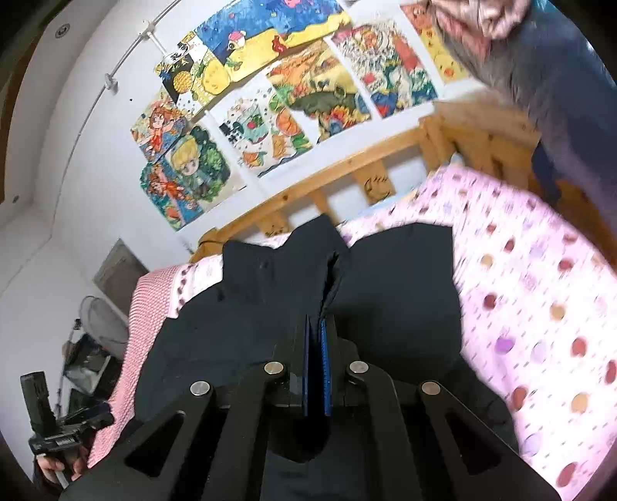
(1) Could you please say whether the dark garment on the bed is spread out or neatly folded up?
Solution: It is mostly spread out on the bed.
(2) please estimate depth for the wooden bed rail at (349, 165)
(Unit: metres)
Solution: 0.787 m.
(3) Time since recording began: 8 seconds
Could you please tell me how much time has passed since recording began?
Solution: 8 seconds
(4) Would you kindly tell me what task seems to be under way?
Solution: Someone seems to be handling a dark garment on a bed, perhaps to fold it.
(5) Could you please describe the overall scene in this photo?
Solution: A bed with a pink, spotted cover stands beside a white wall decorated with colourful pictures. A dark garment is spread out on the bed, with dark gripper parts in front of it. At the lower left, a hand holds another dark device.
